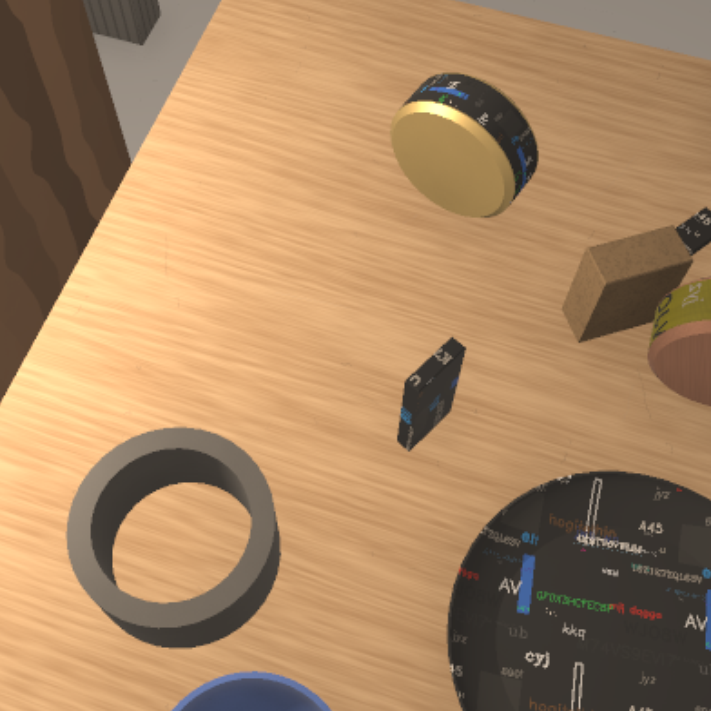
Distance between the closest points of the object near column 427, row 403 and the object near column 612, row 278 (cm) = 9
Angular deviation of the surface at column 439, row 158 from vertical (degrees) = 0
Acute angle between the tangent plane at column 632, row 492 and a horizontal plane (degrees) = 32
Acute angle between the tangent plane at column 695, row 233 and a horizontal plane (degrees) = 1
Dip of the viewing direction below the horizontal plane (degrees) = 62
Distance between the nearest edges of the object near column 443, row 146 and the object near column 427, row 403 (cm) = 12
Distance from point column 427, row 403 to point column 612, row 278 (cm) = 12
